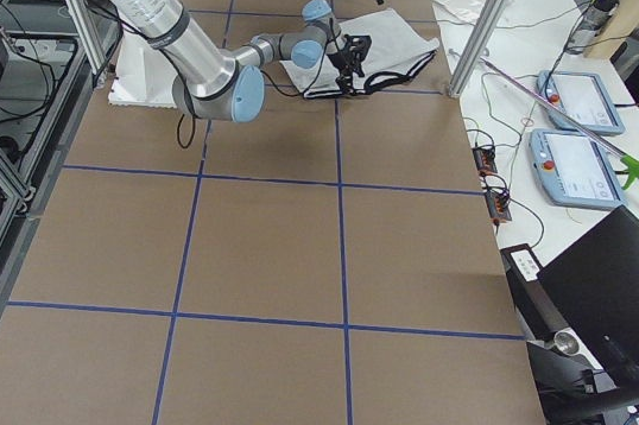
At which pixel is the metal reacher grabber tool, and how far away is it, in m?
(627, 164), 1.319 m
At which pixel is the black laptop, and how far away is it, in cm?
(577, 311), 93.5 cm
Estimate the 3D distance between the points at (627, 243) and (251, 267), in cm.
75.1
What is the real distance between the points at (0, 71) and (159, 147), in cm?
180.8
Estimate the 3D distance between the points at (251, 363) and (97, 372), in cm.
33.2
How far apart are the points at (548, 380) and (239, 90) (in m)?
0.940
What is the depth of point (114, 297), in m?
1.049
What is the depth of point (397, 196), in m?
1.219
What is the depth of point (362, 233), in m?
1.150
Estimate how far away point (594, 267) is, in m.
0.860
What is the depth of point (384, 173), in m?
1.262
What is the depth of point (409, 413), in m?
0.904
